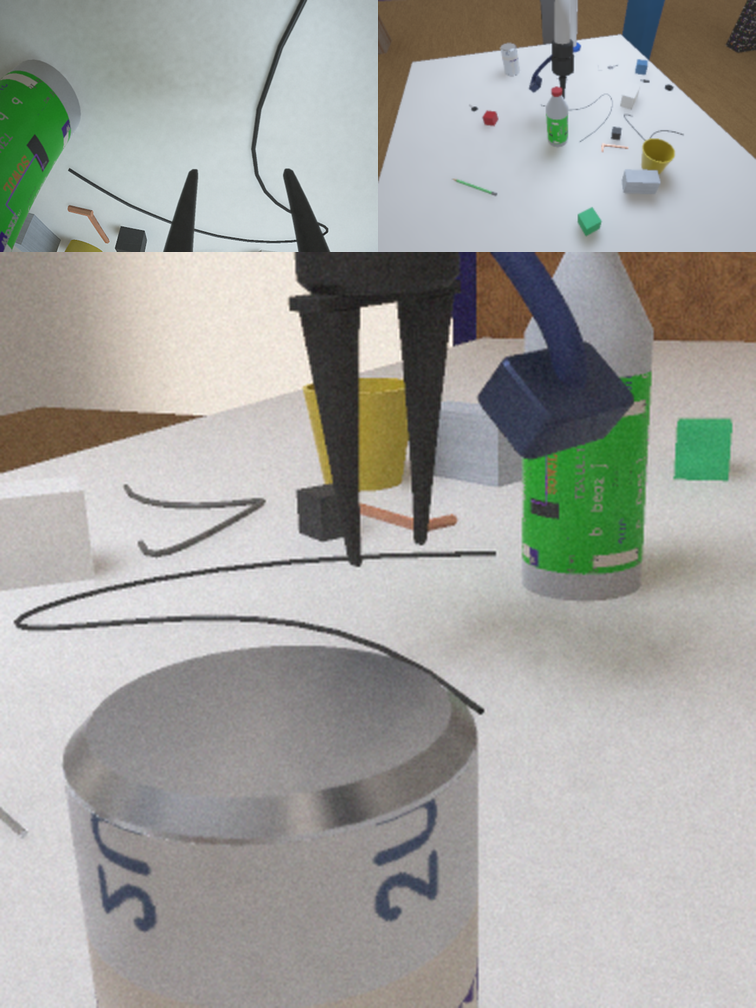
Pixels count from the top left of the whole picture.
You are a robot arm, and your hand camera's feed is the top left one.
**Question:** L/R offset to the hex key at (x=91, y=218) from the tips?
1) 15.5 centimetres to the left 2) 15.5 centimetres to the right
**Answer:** 1)

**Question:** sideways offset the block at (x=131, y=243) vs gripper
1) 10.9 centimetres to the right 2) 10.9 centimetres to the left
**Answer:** 2)

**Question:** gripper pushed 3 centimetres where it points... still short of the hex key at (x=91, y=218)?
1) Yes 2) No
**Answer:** 1)

